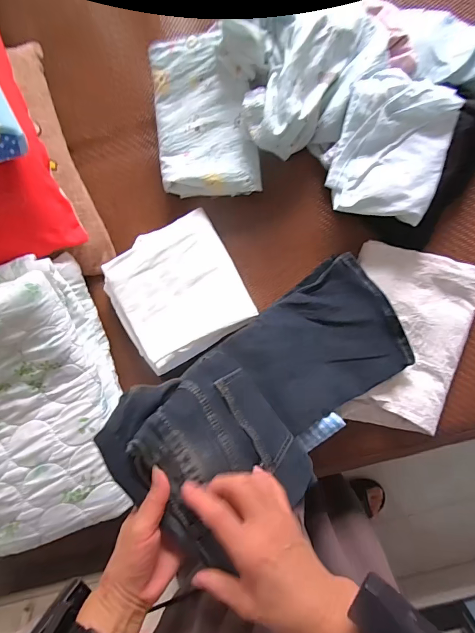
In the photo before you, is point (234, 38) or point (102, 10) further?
point (102, 10)

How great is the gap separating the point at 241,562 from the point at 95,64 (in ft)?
2.790

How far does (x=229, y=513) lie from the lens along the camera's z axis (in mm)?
341

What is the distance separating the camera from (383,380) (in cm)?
65.7

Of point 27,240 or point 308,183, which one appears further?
point 308,183

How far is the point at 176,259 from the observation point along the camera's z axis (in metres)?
0.682

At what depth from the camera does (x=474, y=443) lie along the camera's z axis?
1241 millimetres

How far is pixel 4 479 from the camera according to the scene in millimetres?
585

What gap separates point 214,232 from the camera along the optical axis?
2.321 ft

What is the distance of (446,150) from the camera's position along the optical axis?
609mm

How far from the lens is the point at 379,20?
0.644 meters

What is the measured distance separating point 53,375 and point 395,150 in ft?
2.133

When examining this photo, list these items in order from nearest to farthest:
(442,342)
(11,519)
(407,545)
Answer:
(11,519) → (442,342) → (407,545)

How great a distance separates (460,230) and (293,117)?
359 mm

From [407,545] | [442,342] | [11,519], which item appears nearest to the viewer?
[11,519]

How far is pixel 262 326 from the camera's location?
2.128ft

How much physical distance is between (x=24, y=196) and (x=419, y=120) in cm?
62.9

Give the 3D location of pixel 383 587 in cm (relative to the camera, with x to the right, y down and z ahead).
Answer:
(10.7, 20.0, 28.2)

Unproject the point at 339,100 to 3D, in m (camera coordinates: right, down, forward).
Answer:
(0.171, -0.362, 0.643)

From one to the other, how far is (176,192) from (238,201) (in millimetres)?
116

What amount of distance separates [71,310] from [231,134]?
16.35 inches

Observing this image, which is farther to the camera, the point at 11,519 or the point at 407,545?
the point at 407,545

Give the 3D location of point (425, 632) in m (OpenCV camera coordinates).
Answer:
(0.129, 0.216, 0.263)
